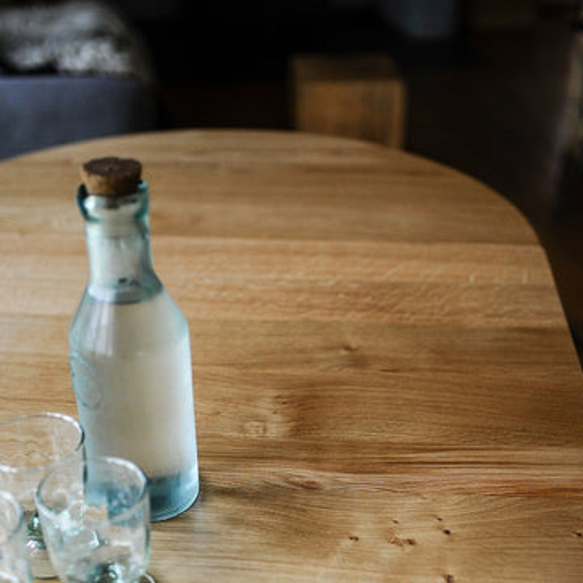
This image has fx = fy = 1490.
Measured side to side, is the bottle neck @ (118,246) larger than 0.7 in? yep
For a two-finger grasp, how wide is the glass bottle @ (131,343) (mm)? The real width of the glass bottle @ (131,343) is roughly 81 mm.
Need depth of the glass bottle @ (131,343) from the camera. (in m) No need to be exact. The distance between the lens and the glass bottle @ (131,343) is 1.02 m.
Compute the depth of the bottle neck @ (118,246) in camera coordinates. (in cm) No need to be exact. Looking through the camera, the bottle neck @ (118,246) is about 100 cm away.
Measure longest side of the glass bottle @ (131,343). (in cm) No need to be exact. From one end to the other, the glass bottle @ (131,343) is roughly 25 cm.
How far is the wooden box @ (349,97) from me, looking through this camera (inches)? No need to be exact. Measured from the camera, the wooden box @ (349,97) is 134 in away.
